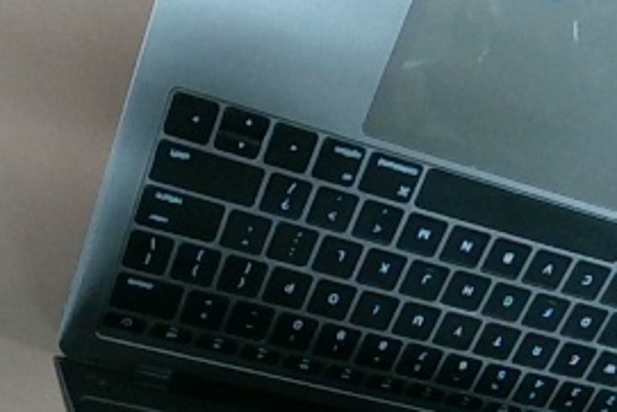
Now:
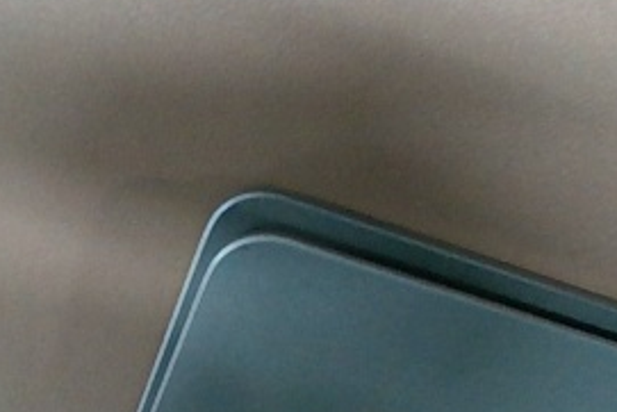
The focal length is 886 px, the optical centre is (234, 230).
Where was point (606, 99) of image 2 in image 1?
out of view
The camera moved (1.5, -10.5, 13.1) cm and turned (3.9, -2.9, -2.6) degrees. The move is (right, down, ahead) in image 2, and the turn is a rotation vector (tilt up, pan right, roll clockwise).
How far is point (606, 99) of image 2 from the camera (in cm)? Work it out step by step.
Match in image 1: out of view, so can't triangulate
Estimated depth ≈ 15.2 cm
